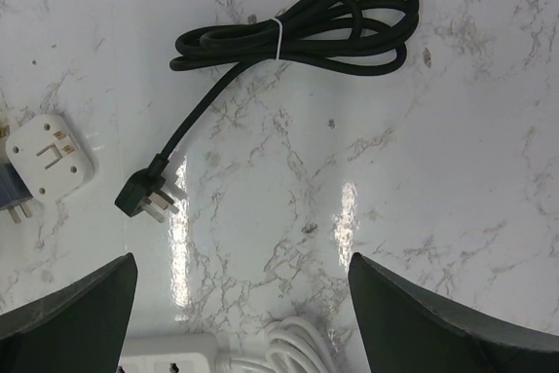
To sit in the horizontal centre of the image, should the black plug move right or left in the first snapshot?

Right.

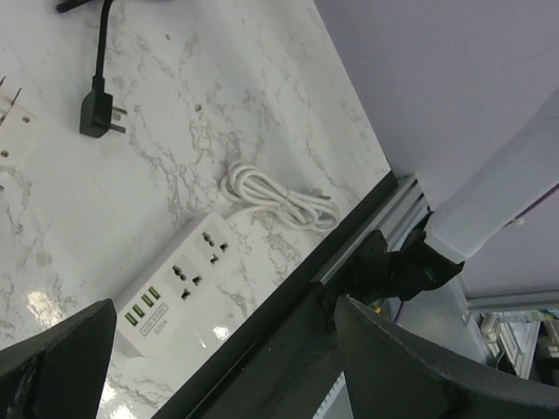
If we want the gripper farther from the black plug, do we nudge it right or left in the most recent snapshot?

Right.

